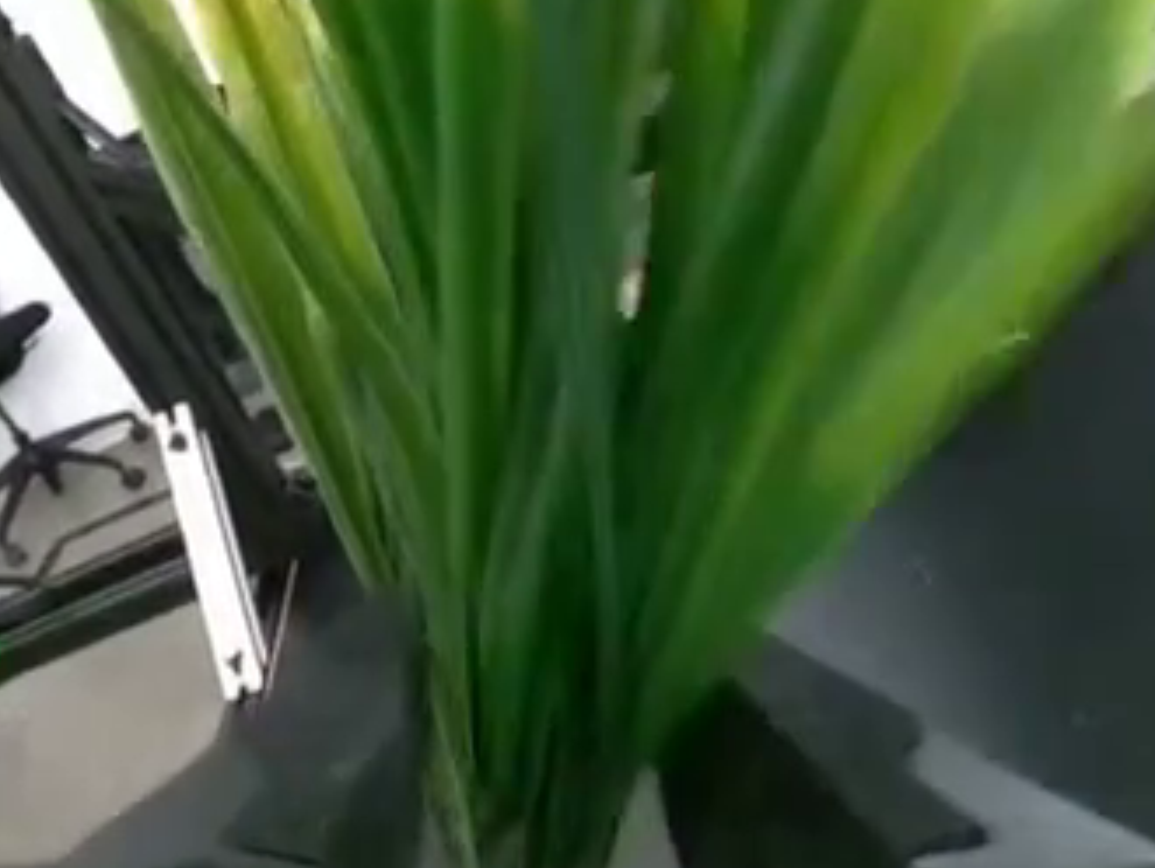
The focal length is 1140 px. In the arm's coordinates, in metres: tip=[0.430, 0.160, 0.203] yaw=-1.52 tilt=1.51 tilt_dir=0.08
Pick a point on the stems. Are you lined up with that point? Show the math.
Stems: at (512, 474)
Going straight down, the gripper lands at: (560, 633)
Error right in the image ~ 0.006 m (measured parallel to the ground, though from here the point appears left of the landing spot)
Error up in the image ~ -0.017 m (measured parallel to the ground, though from here the point appears above the landing spot)
Image right, in the arm's axes = (cos(yaw), sin(yaw)) = (cos(-1.52), sin(-1.52)) = (0.051, -0.999)
Image up, in the arm's axes = (-sin(yaw), cos(yaw)) = (0.999, 0.051)
Move = error right * image right + error up * image up = 0.006 * (0.051, -0.999) + (-0.017) * (0.999, 0.051) = (-0.017, -0.007) m
Target = tip + move = (0.430, 0.160) + (-0.017, -0.007) = (0.413, 0.153) m
Length of the move = sqrt((-0.017)**2 + (-0.007)**2) = 0.018 m
Lined up (within 0.02 m)? 0.018 < 0.02, so yes
